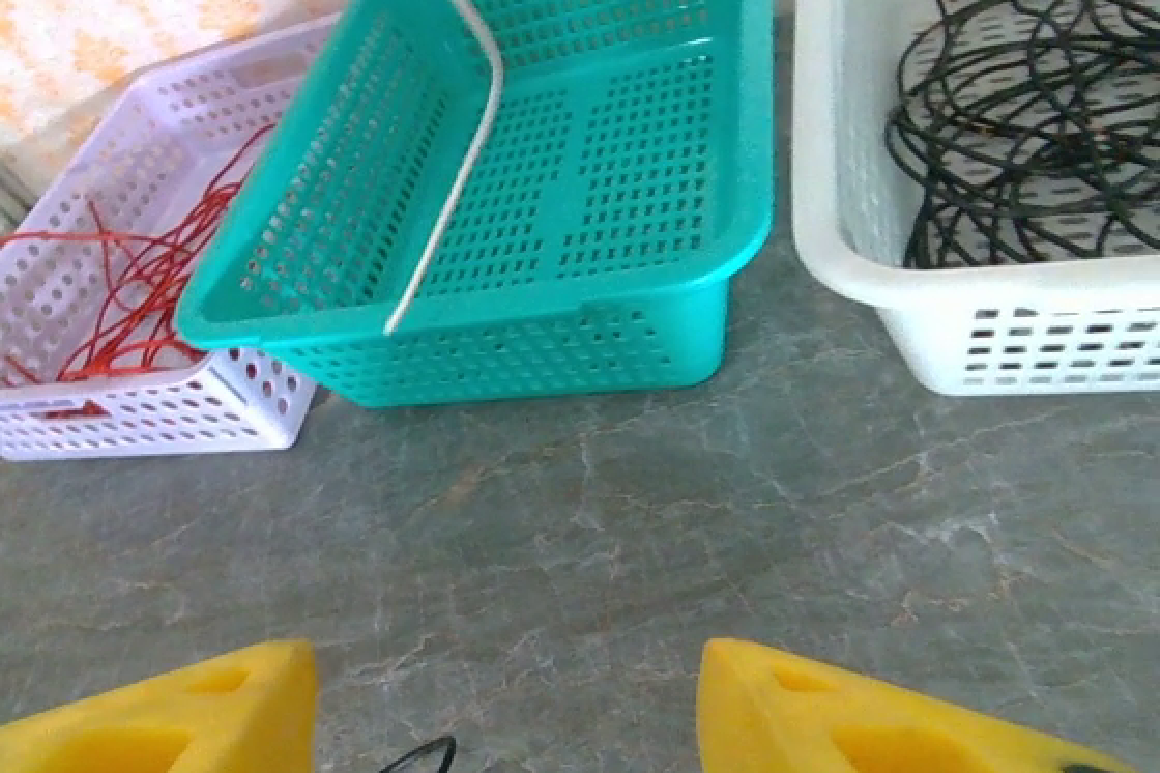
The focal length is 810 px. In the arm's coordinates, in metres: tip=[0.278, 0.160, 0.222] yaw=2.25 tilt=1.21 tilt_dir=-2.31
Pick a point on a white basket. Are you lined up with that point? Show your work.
White basket: pixel (1034, 342)
Going straight down, the gripper lands: below the picture
Gap right in the picture ≈ 0.122 m
Gap up in the picture ≈ 0.145 m
Picture right, in the arm's axes = (cos(yaw), sin(yaw)) = (cos(2.25), sin(2.25)) = (-0.628, 0.778)
Picture up, in the arm's axes = (-sin(yaw), cos(yaw)) = (-0.778, -0.628)
Move = gap right × picture right + gap up × picture up = 0.122 × (-0.628, 0.778) + 0.145 × (-0.778, -0.628) = (-0.189, 0.004) m
New position = tip + move = (0.278, 0.160) + (-0.189, 0.004) = (0.089, 0.164) m
Length of the move = √((-0.189)² + 0.004²) = 0.189 m
Lined up (within 0.02 m)? 0.189 ≥ 0.02, so no
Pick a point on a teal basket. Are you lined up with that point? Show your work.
Teal basket: pixel (539, 351)
Going straight down, the gripper lands: below the picture
Gap right in the picture ≈ -0.048 m
Gap up in the picture ≈ 0.200 m
Picture right, in the arm's axes = (cos(yaw), sin(yaw)) = (cos(2.25), sin(2.25)) = (-0.628, 0.778)
Picture up, in the arm's axes = (-sin(yaw), cos(yaw)) = (-0.778, -0.628)
Move = gap right × picture right + gap up × picture up = -0.048 × (-0.628, 0.778) + 0.200 × (-0.778, -0.628) = (-0.125, -0.163) m
New position = tip + move = (0.278, 0.160) + (-0.125, -0.163) = (0.153, -0.003) m
Length of the move = √((-0.125)² + (-0.163)²) = 0.205 m
Lined up (within 0.02 m)? 0.205 ≥ 0.02, so no
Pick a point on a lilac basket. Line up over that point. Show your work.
Lilac basket: pixel (148, 413)
Going straight down, the gripper lands: below the picture
Gap right in the picture ≈ -0.265 m
Gap up in the picture ≈ 0.232 m
Picture right, in the arm's axes = (cos(yaw), sin(yaw)) = (cos(2.25), sin(2.25)) = (-0.628, 0.778)
Picture up, in the arm's axes = (-sin(yaw), cos(yaw)) = (-0.778, -0.628)
Move = gap right × picture right + gap up × picture up = -0.265 × (-0.628, 0.778) + 0.232 × (-0.778, -0.628) = (-0.014, -0.352) m
New position = tip + move = (0.278, 0.160) + (-0.014, -0.352) = (0.264, -0.192) m
Length of the move = √((-0.014)² + (-0.352)²) = 0.352 m
Lined up before the move (within 0.02 m)? 0.352 ≥ 0.02, so no
